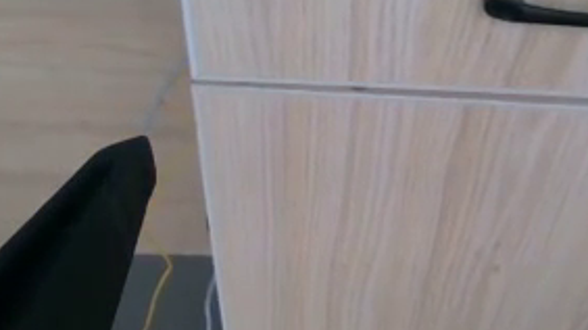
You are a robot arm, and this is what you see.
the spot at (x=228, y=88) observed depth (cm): 41.9
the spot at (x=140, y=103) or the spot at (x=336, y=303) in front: spot at (x=336, y=303)
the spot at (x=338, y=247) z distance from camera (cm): 51.9
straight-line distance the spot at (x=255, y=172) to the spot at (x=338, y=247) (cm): 9.5
